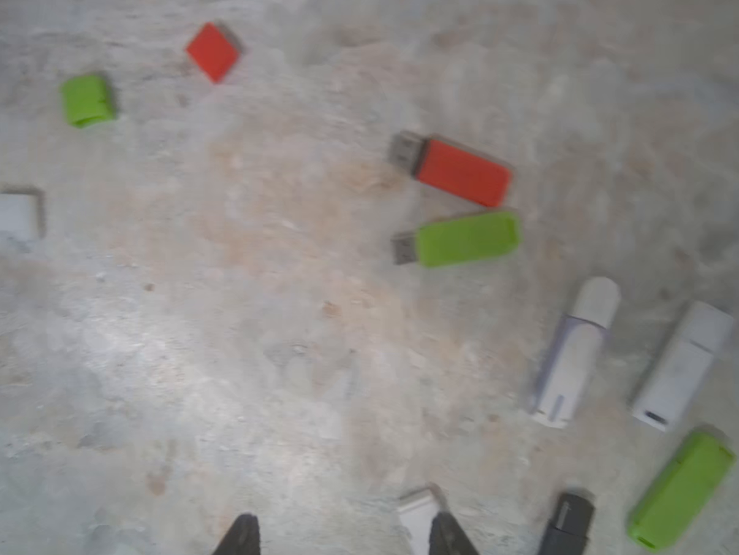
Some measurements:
To drag the black usb drive at x=563, y=544 across to the white usb drive at x=583, y=327, does it go up or down in the image?
(1) down (2) up
(2)
Is the white usb drive at x=583, y=327 too wide to go between the gripper's fingers at their full opening of 0.01 m?
(1) No (2) Yes
(2)
